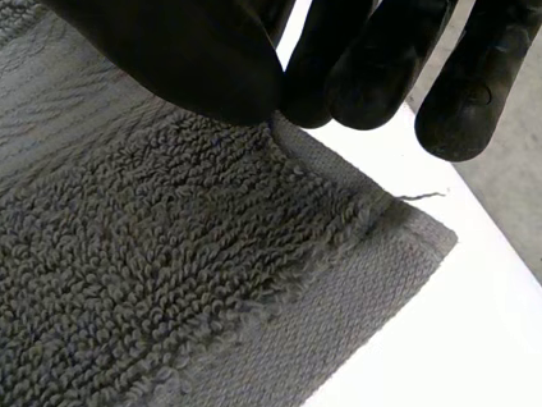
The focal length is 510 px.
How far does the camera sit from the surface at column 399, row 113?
That's 536 millimeters.
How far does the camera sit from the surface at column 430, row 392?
That's 355 millimeters.
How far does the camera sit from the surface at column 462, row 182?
That's 537 millimeters.
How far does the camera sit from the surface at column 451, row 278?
That's 432 millimeters.
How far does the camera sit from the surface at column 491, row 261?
That's 481 millimeters.
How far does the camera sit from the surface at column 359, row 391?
That's 323 millimeters.
